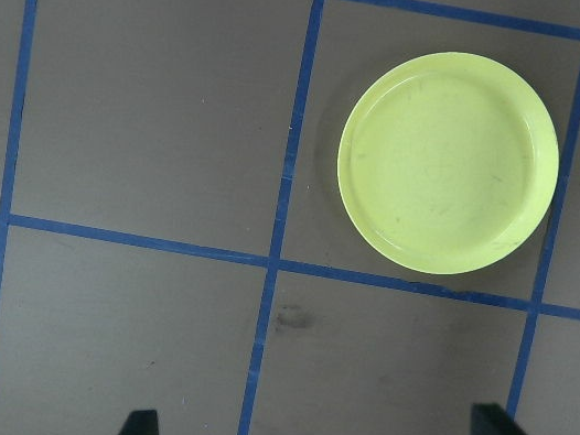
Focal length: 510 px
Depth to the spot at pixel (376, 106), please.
Estimated at 43 cm.
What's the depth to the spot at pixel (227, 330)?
I'd estimate 45 cm.
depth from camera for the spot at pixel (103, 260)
About 45 cm.
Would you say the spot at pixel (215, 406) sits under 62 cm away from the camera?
Yes
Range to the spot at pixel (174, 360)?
It's about 46 cm away.
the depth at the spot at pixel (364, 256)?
Depth: 45 cm.
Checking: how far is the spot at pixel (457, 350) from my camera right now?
That's 46 cm.
